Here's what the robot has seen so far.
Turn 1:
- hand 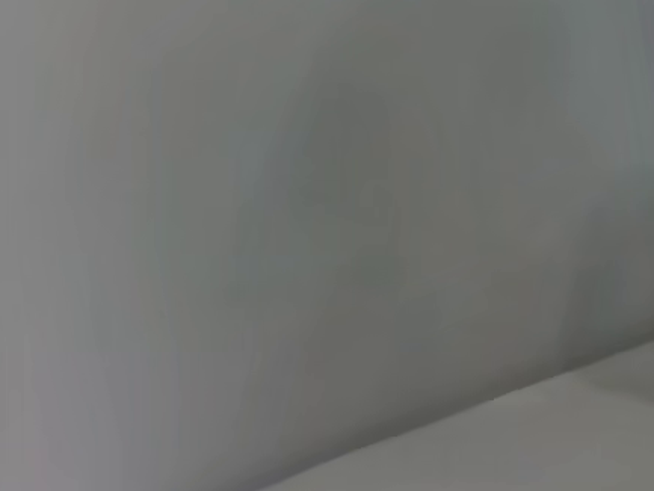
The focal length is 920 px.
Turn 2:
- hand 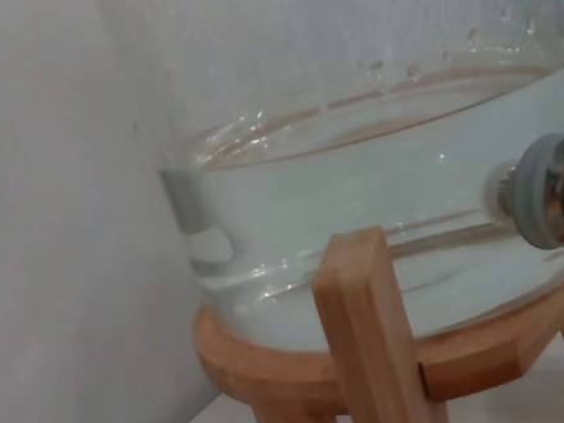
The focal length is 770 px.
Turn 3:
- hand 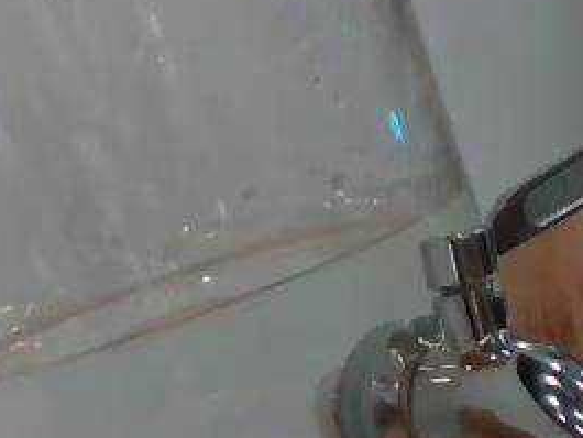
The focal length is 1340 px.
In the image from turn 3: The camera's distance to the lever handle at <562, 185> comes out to 10.2 inches.
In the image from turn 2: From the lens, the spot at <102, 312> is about 15.7 inches away.
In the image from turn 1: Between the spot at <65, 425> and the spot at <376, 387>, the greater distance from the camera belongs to the spot at <376, 387>.
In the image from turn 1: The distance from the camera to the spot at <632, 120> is 20.8 inches.
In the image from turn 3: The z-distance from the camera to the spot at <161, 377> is 10.1 inches.
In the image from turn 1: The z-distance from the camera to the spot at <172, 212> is 16.1 inches.
